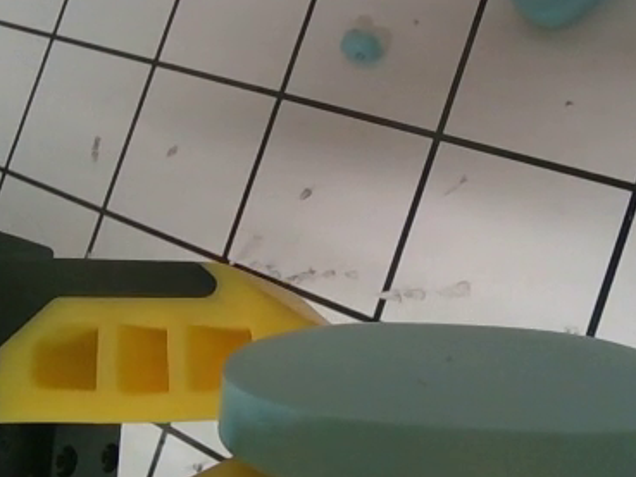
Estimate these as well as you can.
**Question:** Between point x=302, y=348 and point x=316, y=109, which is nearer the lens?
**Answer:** Point x=302, y=348.

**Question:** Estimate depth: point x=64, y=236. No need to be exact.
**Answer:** About 45 centimeters.

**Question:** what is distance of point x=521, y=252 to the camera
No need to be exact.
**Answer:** About 32 centimeters.

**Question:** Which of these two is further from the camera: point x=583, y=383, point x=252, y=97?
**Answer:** Point x=252, y=97.

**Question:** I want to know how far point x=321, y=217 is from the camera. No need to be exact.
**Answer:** About 37 centimeters.

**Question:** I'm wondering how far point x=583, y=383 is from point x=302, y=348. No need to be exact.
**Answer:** About 4 centimeters.

